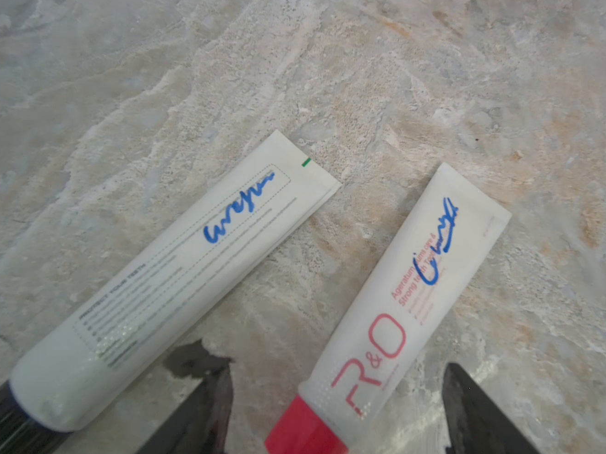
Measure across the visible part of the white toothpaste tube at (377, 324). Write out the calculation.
True size ~ 3.5 cm
Edge pixels: (349, 307), (419, 351)
Apparent size = sqrt((419 - 349)**2 + (351 - 307)**2) = 83 px
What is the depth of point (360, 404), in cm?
11.9
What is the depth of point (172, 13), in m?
0.202
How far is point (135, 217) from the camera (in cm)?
15.1
